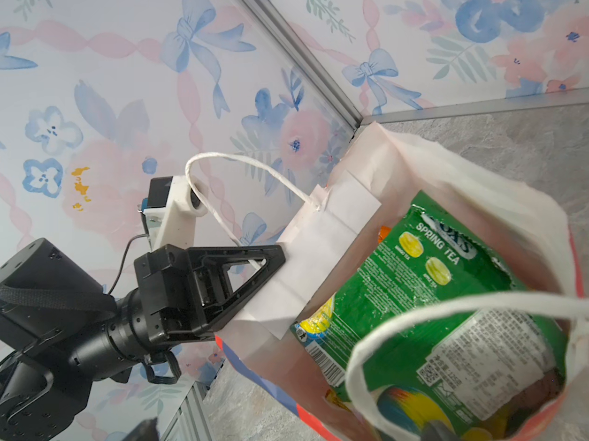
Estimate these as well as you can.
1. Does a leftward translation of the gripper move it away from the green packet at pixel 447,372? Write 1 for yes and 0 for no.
1
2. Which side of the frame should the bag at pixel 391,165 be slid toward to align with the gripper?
Left
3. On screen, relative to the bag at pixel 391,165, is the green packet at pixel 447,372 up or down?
Down
